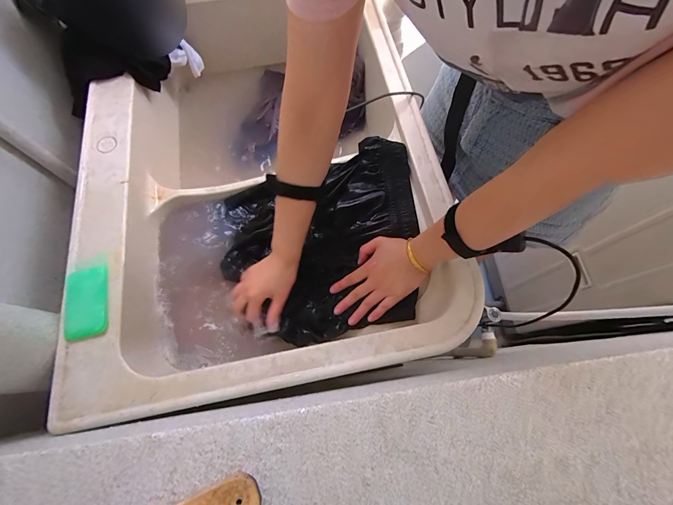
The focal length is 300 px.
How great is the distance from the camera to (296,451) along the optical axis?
0.25 m

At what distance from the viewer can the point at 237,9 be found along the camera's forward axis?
73.9 centimetres

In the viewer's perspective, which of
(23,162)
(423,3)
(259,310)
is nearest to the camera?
(423,3)

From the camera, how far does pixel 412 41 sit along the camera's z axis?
1.02m

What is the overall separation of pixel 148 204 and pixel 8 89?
1.003 ft

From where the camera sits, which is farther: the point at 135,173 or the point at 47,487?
the point at 135,173

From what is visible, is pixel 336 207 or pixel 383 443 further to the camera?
pixel 336 207

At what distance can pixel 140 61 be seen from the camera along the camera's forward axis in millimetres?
567

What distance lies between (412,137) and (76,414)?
0.63 meters

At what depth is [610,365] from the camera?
0.28m

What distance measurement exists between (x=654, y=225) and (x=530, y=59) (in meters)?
0.59

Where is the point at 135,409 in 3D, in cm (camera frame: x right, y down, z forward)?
(-25.3, 19.8, 38.0)

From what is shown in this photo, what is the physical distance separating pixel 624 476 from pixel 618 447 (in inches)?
0.79

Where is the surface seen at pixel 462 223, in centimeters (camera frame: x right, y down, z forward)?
(13.9, -3.2, 33.4)

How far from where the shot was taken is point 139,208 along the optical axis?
0.52 metres

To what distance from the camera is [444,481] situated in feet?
0.80

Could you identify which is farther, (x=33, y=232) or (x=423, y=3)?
(x=33, y=232)

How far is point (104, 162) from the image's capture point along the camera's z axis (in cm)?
51.4

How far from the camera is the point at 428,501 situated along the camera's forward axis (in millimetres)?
239

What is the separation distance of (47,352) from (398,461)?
45.5 cm

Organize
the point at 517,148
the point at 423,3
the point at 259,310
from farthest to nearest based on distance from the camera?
the point at 259,310 > the point at 517,148 > the point at 423,3

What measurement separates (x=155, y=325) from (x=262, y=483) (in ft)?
1.20

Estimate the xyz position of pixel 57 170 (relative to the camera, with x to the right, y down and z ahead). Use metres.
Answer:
(-0.541, -0.159, 0.585)
